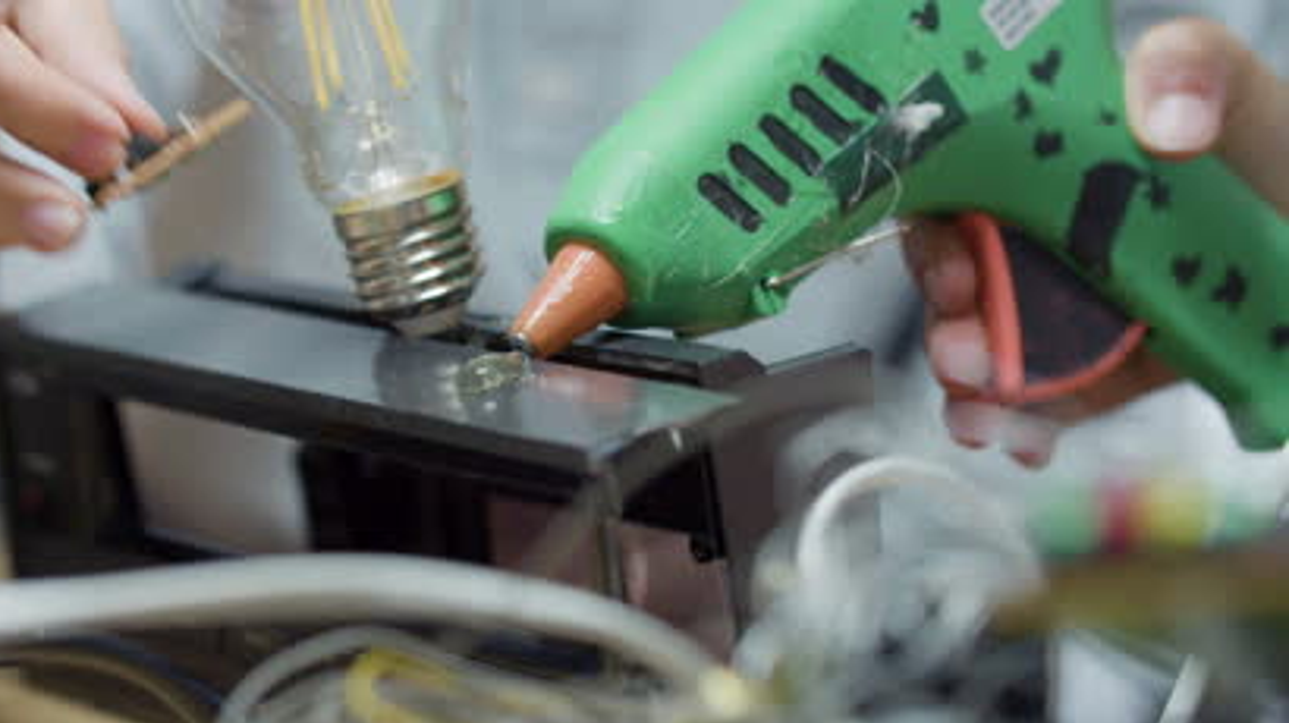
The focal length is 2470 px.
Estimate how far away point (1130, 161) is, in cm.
47.8
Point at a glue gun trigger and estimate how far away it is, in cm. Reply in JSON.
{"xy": [1042, 319], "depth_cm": 49.0}
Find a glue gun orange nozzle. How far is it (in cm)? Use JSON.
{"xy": [570, 300], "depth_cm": 44.0}
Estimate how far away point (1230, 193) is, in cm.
48.5
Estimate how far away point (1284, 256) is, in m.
0.489
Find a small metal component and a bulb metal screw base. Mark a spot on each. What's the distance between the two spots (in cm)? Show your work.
Small metal component: at (168, 152), depth ≈ 49.5 cm
Bulb metal screw base: at (413, 259), depth ≈ 45.6 cm
Difference across the image ≈ 5.7 cm
Depth difference = 49.5 - 45.6 = 3.9 cm
Straight-line distance = √(difference across the image² + depth difference²) = √(5.7² + 3.9²) = 6.9 cm
